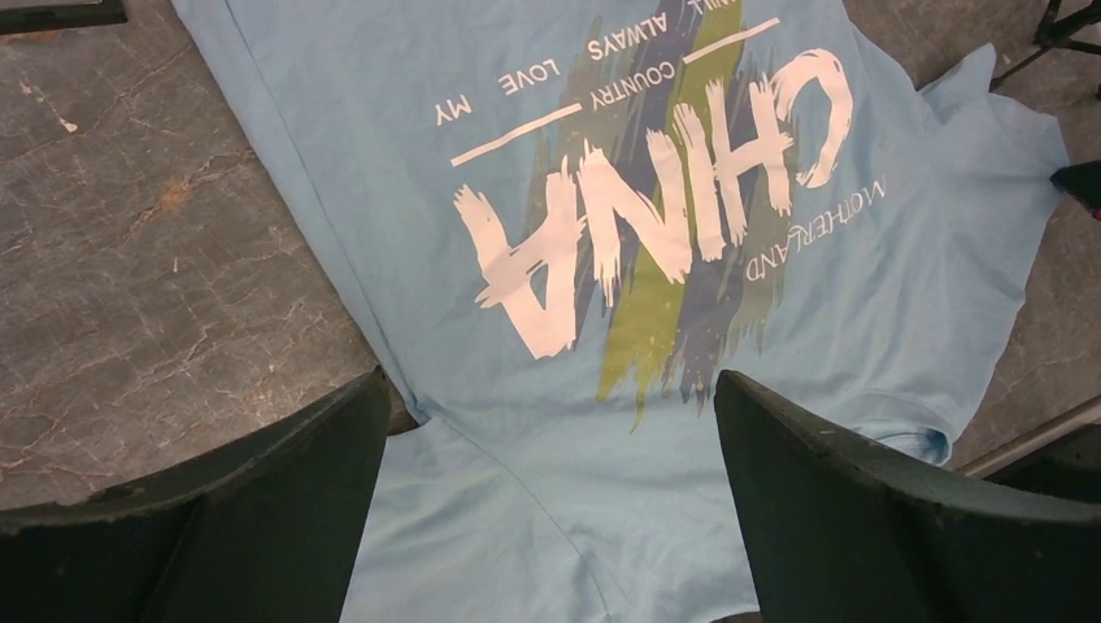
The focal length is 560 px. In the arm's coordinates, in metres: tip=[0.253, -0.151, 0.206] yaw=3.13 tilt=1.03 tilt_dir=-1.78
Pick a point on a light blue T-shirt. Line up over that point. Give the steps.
Light blue T-shirt: pixel (632, 195)
Spot straight below the gripper: (455, 380)
Offset right in the picture ≈ 0.117 m
Offset up in the picture ≈ 0.124 m
Picture right, in the arm's axes = (cos(yaw), sin(yaw)) = (cos(3.13), sin(3.13)) = (-1.000, 0.012)
Picture up, in the arm's axes = (-sin(yaw), cos(yaw)) = (-0.012, -1.000)
Move = offset right · picture right + offset up · picture up = 0.117 · (-1.000, 0.012) + 0.124 · (-0.012, -1.000) = (-0.118, -0.123) m
Target = tip + move = (0.253, -0.151) + (-0.118, -0.123) = (0.135, -0.274) m
Length of the move = √((-0.118)² + (-0.123)²) = 0.170 m
Already lined up (within 0.02 m)? 0.170 ≥ 0.02, so no
